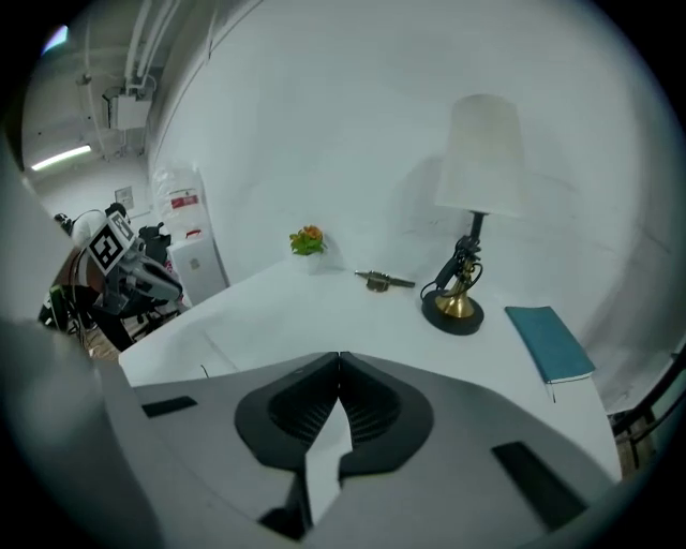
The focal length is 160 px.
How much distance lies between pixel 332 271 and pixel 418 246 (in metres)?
0.268

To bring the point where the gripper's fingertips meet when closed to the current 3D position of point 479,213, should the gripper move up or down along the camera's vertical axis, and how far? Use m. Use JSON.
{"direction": "up", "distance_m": 0.155}

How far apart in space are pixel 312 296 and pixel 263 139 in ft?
1.978

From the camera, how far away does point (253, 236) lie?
0.672 metres

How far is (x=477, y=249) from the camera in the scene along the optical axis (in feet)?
0.766

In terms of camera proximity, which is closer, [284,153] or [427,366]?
[427,366]

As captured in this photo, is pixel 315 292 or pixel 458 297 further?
pixel 315 292

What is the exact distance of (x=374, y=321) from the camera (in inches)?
12.24

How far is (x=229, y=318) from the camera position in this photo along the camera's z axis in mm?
314

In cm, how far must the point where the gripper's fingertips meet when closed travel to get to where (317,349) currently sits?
16.8

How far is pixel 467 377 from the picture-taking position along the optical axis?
0.180 metres

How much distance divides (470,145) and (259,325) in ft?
1.578

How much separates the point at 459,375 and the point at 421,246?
30.1cm

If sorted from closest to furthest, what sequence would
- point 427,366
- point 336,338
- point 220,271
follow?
point 427,366
point 336,338
point 220,271

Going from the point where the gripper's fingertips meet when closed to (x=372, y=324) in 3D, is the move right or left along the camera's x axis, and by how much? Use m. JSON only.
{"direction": "right", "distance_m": 0.061}

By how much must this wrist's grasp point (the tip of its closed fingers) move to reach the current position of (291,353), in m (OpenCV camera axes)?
(-0.081, 0.077, 0.138)

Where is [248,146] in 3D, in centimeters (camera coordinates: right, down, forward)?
(-39.3, -52.4, 49.9)

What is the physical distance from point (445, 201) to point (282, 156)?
524 millimetres

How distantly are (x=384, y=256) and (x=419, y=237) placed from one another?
4.30 inches

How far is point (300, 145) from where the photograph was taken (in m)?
0.417

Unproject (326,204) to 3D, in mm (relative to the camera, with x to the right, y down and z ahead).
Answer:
(-54, -211, 460)

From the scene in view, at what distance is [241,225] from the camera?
0.689m

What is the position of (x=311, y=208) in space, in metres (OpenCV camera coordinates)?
(-0.105, -0.210, 0.488)

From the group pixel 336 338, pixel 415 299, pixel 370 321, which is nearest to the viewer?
pixel 336 338

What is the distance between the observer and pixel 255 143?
1.575 ft

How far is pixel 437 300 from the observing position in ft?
1.035

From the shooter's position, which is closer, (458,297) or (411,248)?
(458,297)
